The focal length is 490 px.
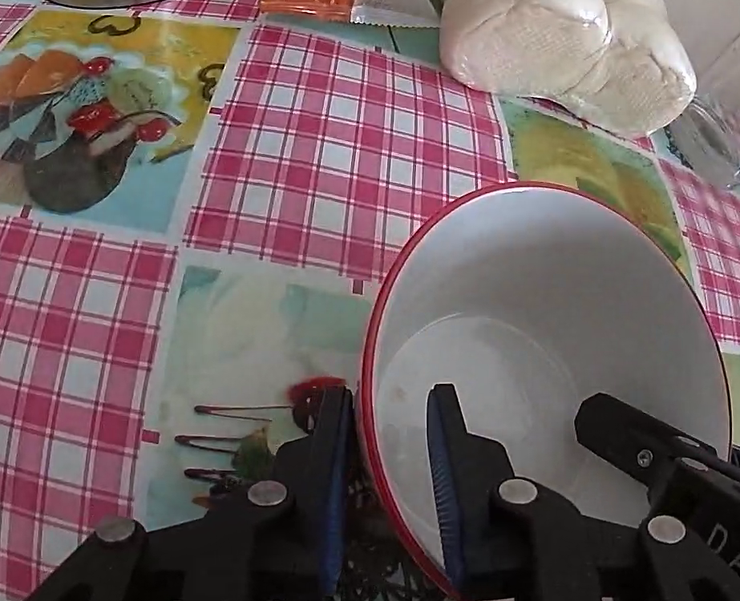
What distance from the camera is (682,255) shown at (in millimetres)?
227

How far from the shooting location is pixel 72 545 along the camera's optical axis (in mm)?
111

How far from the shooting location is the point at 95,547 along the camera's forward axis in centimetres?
6.4

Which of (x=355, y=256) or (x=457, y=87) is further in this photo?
(x=457, y=87)

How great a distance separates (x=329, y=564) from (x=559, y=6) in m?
0.22

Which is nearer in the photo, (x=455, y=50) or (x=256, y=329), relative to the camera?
(x=256, y=329)

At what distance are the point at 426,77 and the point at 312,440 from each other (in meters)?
0.19

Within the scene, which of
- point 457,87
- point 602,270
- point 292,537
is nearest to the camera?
point 292,537

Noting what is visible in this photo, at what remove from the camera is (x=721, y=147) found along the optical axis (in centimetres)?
26.7

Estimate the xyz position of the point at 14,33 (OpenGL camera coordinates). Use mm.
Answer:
(-173, 125, -164)

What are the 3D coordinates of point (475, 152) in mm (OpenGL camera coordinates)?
(46, 65, -206)

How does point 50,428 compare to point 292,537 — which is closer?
point 292,537

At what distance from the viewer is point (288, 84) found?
193 millimetres

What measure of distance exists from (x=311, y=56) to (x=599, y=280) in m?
0.16

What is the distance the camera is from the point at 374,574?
13.4 cm

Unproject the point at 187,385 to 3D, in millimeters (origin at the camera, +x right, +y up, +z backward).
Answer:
(-55, -26, -139)

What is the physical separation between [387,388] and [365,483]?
31 millimetres

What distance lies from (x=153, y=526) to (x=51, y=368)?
0.186 ft

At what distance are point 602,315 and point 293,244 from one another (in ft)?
0.35

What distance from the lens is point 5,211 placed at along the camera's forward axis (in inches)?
5.44

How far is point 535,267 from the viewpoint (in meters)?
0.15

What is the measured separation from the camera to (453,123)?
209mm

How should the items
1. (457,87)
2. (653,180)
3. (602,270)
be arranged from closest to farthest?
(602,270) < (457,87) < (653,180)
